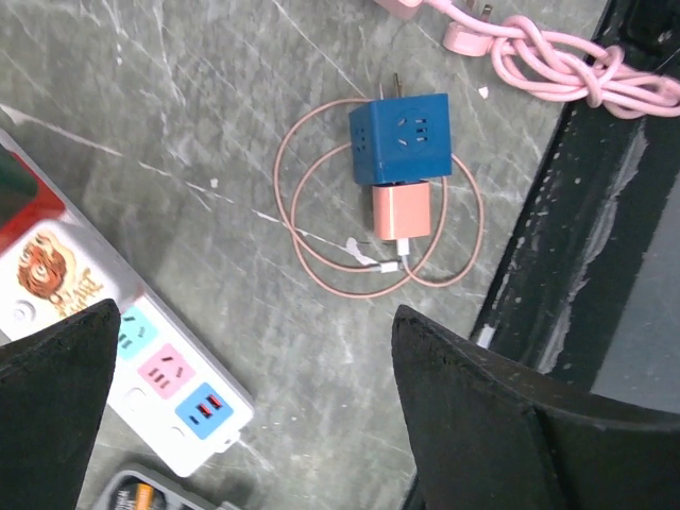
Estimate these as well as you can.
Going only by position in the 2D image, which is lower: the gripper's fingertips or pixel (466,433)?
pixel (466,433)
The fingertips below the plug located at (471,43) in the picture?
yes
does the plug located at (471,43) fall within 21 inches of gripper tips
yes
